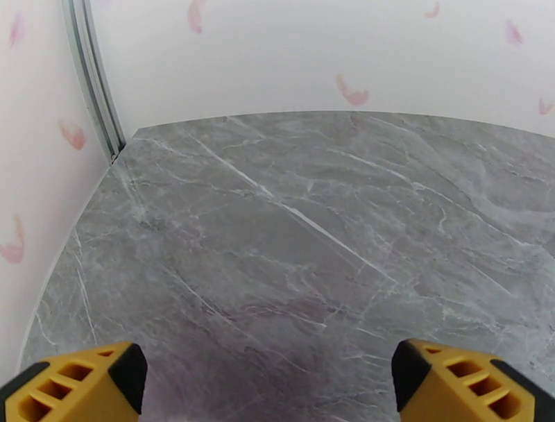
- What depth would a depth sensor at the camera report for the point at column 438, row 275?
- Maybe 0.209 m.
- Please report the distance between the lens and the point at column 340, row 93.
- Depth: 0.409 m.
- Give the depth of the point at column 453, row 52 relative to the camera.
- That's 0.334 m.
